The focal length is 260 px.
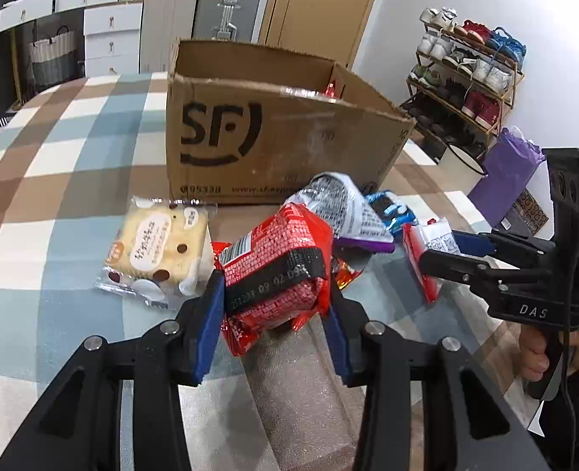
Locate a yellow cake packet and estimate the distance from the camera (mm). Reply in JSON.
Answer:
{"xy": [155, 245], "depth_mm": 188}

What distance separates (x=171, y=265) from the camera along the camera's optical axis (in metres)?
0.18

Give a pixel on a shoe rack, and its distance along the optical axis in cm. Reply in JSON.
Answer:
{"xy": [468, 82], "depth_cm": 134.2}

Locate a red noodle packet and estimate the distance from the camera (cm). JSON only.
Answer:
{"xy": [279, 260], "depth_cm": 11.1}

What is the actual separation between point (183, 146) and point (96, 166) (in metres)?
0.16

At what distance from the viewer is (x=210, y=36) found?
129.4 centimetres

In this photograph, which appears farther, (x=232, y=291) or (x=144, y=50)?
(x=144, y=50)

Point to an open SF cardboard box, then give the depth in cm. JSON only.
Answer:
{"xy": [279, 134], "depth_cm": 20.1}

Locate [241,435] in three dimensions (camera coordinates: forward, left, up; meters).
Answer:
(0.134, 0.028, -0.132)

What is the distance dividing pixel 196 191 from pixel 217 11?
66.65 inches

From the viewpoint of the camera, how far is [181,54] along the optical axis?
0.826ft

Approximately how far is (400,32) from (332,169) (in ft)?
9.72

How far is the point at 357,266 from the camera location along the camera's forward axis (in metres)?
0.23

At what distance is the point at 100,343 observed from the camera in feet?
0.20

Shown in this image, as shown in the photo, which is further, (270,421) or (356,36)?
(356,36)

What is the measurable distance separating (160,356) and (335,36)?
3350 mm

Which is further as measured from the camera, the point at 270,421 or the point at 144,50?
the point at 144,50

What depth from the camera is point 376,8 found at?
215.2 centimetres

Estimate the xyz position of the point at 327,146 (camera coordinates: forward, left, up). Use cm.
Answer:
(23.0, -3.6, 8.0)

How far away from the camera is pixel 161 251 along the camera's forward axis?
7.36 inches

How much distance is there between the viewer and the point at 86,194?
0.22m
